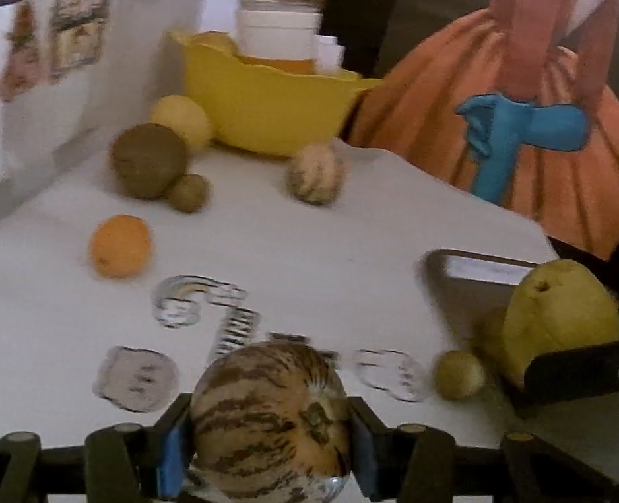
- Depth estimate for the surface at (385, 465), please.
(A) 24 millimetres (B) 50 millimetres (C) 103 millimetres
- C
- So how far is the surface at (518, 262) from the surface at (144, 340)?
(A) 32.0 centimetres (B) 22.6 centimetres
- A
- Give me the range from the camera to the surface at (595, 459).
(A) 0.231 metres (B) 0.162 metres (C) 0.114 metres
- A
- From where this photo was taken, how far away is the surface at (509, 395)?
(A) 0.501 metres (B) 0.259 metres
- B
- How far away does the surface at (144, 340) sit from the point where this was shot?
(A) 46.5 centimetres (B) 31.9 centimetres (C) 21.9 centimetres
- C
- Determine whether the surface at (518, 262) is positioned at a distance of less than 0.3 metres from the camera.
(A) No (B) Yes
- A
